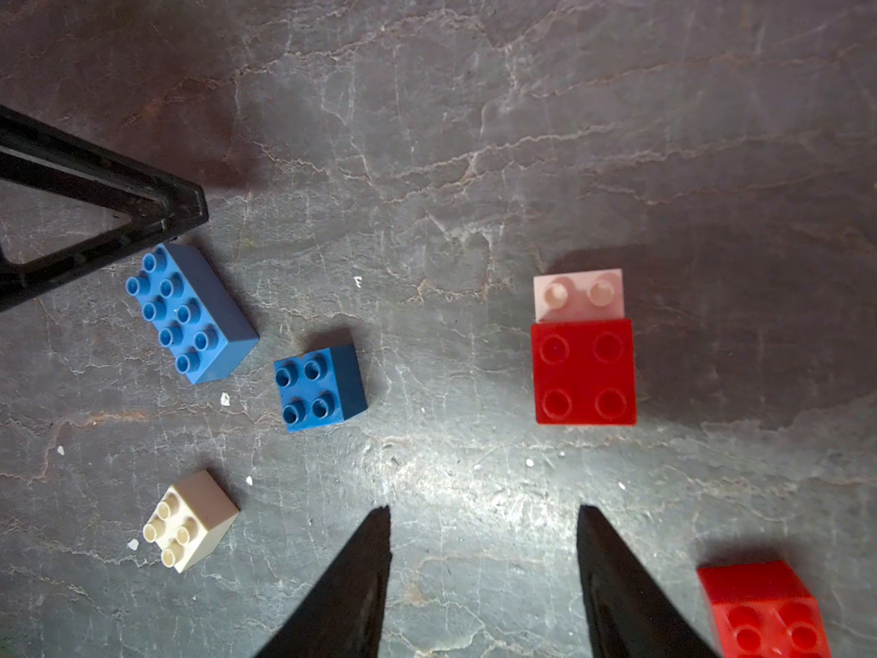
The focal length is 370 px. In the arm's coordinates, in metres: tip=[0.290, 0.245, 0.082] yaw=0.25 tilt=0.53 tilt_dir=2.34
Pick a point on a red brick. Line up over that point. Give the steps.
Red brick: at (583, 370)
Going straight down, the gripper lands at: (525, 444)
Gap right in the image ≈ 0.024 m
Gap up in the image ≈ 0.036 m
Image right, in the arm's axes = (cos(yaw), sin(yaw)) = (cos(0.25), sin(0.25)) = (0.969, 0.247)
Image up, in the arm's axes = (-sin(yaw), cos(yaw)) = (-0.247, 0.969)
Move = gap right · image right + gap up · image up = 0.024 · (0.969, 0.247) + 0.036 · (-0.247, 0.969) = (0.014, 0.041) m
New position = tip + move = (0.290, 0.245) + (0.014, 0.041) = (0.304, 0.286) m
Length of the move = √(0.014² + 0.041²) = 0.043 m
Already lined up (within 0.02 m)? 0.043 ≥ 0.02, so no
